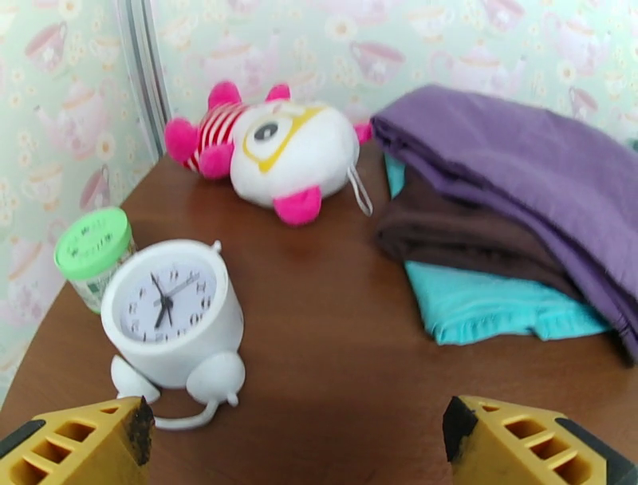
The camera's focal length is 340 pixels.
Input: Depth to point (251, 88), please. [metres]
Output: around 0.406m
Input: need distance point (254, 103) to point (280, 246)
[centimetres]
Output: around 25.9cm
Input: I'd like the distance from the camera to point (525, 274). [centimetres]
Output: around 18.4cm
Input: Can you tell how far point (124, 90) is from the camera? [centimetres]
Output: around 36.4cm
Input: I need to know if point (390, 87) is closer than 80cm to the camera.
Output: yep
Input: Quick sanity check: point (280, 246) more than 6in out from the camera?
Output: yep
